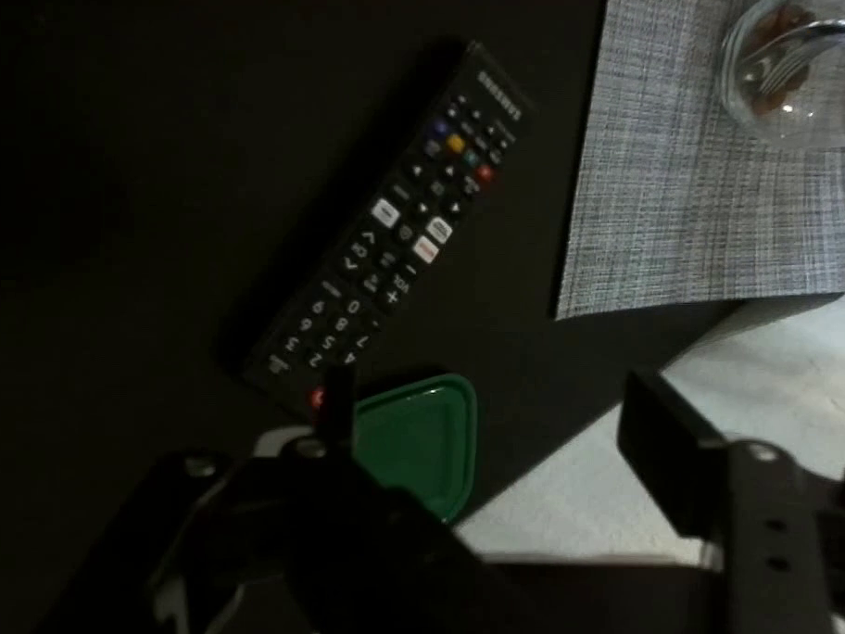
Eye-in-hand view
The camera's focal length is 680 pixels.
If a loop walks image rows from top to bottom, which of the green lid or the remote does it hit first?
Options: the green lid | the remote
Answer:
the remote
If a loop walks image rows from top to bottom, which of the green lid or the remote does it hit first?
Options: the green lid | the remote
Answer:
the remote
